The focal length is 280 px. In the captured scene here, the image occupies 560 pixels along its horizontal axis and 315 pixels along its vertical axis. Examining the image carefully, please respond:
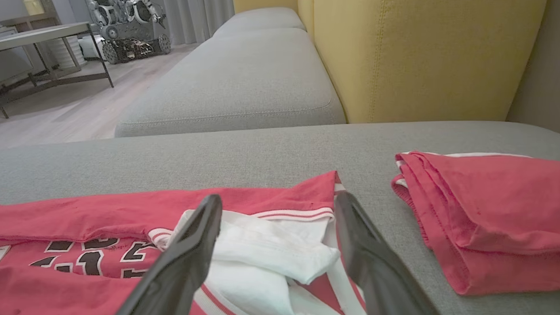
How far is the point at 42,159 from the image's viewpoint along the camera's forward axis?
450 mm

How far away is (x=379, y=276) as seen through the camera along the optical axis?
0.238 feet

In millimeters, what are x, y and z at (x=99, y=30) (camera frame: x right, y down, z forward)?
(-1956, -1376, 3087)

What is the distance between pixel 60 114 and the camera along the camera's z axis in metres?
1.770

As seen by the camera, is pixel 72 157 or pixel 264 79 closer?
pixel 72 157

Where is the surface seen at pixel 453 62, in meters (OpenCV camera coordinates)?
(0.310, -0.169, 0.520)

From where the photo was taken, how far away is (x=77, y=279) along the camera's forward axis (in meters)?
0.207

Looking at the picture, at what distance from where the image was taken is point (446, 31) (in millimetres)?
495

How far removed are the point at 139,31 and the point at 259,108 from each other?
3.113 metres

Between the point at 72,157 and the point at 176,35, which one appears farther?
the point at 176,35

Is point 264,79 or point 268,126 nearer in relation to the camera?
point 268,126

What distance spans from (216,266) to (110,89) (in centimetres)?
241.0

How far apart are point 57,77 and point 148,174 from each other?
3.029 metres

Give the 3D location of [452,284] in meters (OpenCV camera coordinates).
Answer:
(0.128, 0.094, 0.203)

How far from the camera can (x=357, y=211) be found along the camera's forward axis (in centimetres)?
9.5

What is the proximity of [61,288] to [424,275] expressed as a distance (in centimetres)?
27.8

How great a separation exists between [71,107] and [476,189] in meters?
2.295

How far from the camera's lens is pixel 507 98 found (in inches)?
22.05

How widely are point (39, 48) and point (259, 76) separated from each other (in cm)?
269.6

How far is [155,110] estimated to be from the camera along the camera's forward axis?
0.675 meters

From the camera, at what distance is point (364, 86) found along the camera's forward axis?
0.596 metres

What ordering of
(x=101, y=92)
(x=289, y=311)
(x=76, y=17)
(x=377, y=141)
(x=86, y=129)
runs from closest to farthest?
1. (x=289, y=311)
2. (x=377, y=141)
3. (x=86, y=129)
4. (x=101, y=92)
5. (x=76, y=17)

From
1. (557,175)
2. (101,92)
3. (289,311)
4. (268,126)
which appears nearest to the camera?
(289,311)
